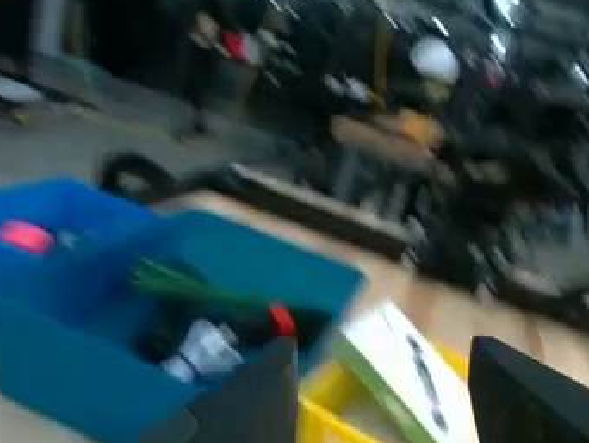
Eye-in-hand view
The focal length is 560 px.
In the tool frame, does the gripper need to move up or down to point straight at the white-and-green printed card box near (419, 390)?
Down.
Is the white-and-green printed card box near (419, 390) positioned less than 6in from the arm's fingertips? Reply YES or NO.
NO.
